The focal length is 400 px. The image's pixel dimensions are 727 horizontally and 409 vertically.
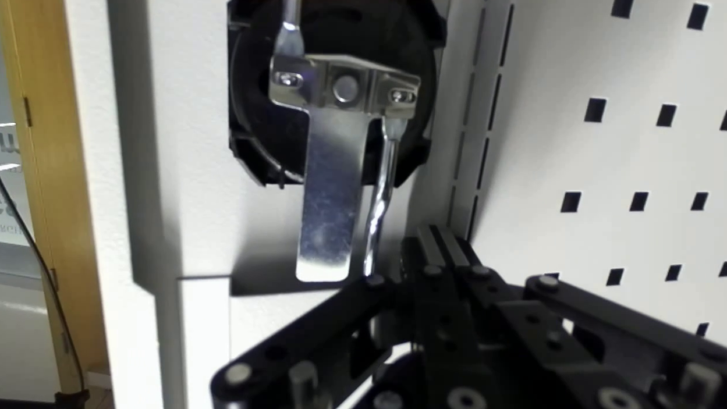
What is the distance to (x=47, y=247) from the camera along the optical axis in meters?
1.587

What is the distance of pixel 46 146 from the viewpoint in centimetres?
146.6

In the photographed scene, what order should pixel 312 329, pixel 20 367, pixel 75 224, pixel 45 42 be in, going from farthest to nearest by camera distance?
pixel 20 367 → pixel 75 224 → pixel 45 42 → pixel 312 329

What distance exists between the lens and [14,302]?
177.1 cm

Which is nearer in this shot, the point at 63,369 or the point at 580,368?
the point at 580,368

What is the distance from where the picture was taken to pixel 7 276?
1.734m

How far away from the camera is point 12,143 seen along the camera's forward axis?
5.155 ft

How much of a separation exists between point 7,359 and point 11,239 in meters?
0.669

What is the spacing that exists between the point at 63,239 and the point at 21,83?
60.2 centimetres

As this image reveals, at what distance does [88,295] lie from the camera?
163.2 cm

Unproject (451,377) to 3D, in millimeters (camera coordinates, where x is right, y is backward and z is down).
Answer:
(17, -77, 33)

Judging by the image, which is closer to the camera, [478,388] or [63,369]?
[478,388]

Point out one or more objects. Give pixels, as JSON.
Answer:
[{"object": "thin metal rod", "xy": [380, 203]}, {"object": "black round housing", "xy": [337, 28]}, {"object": "flat metal tongue", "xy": [330, 197]}]

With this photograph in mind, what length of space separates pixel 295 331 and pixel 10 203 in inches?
20.06

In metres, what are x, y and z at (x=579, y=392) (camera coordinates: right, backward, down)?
(0.039, -0.074, 0.034)

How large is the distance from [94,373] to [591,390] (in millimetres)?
2110

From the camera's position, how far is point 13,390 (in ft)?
6.347

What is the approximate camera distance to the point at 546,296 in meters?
0.118
